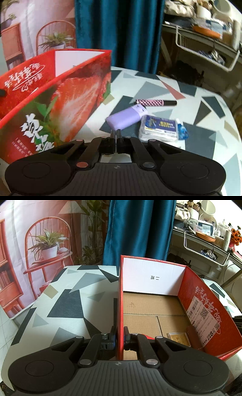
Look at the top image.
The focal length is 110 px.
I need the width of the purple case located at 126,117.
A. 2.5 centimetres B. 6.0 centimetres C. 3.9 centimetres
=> C
